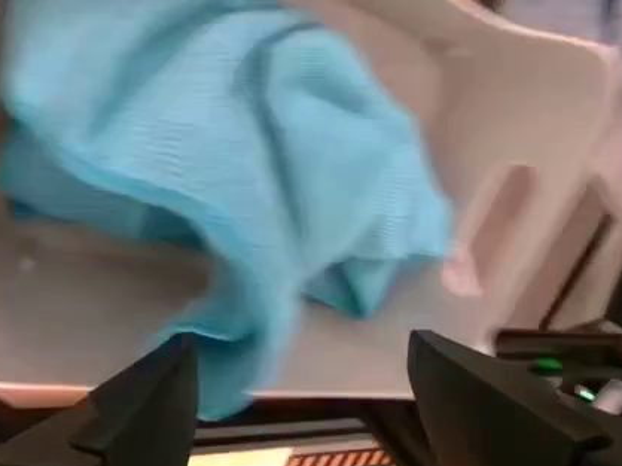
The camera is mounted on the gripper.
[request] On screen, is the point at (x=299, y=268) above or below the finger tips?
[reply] Above
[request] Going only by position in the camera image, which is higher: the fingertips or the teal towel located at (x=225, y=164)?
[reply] The teal towel located at (x=225, y=164)
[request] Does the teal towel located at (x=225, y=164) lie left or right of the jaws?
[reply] Left
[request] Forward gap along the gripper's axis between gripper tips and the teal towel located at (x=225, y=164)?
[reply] ~0.040 metres
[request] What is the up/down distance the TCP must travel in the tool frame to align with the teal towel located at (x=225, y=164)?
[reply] 0.038 metres up
